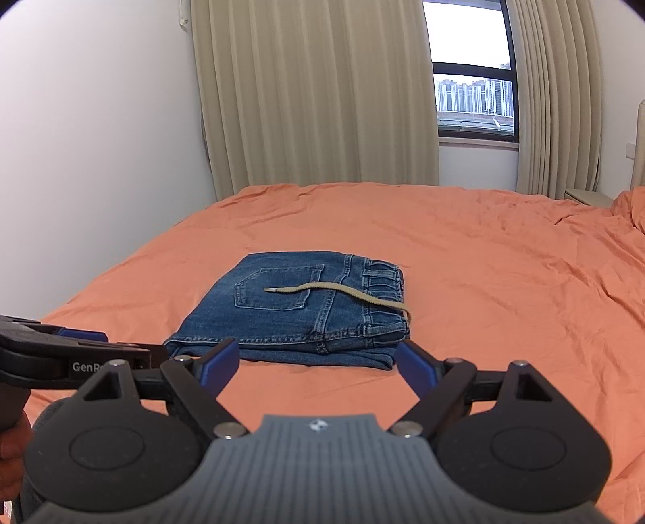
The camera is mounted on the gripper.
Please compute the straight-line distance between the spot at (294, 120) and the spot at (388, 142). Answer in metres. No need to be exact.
About 0.5 m.
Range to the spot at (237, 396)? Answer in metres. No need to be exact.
0.3 m from the camera.
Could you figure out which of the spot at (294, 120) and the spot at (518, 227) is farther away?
My answer is the spot at (294, 120).
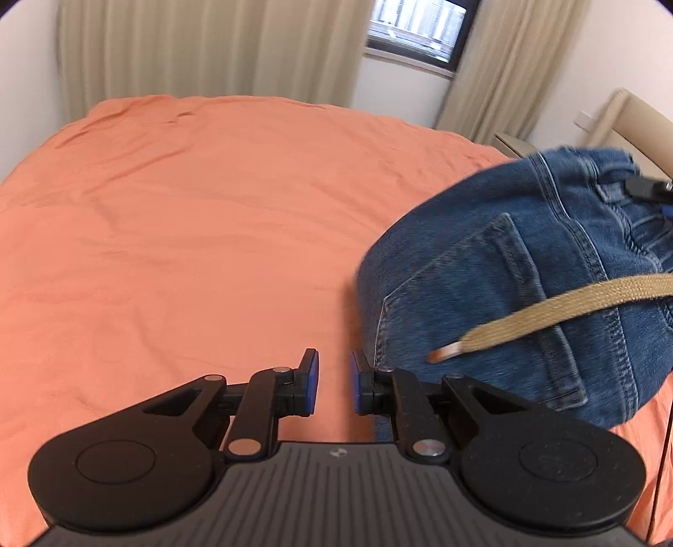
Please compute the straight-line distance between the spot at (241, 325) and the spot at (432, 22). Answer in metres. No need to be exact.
About 1.8 m.
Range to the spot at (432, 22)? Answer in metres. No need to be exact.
1.2 m from the camera.
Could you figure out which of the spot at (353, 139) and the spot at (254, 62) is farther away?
My answer is the spot at (254, 62).
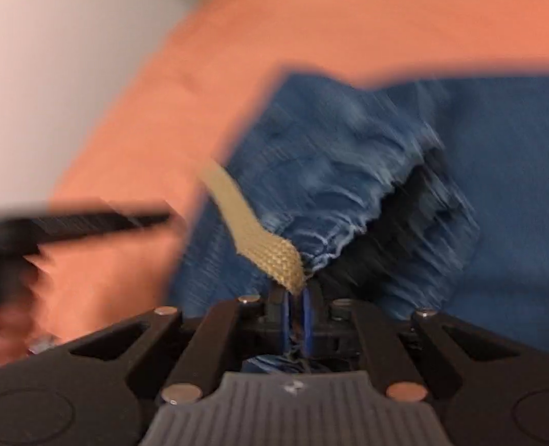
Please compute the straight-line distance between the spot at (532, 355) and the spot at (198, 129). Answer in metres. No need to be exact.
About 0.4 m.
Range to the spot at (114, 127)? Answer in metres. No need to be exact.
0.7 m from the camera.
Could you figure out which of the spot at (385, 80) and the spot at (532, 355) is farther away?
My answer is the spot at (385, 80).
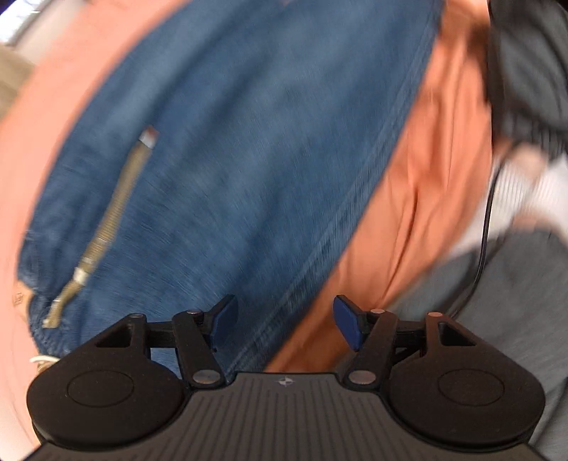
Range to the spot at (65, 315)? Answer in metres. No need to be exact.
0.2 m from the camera.
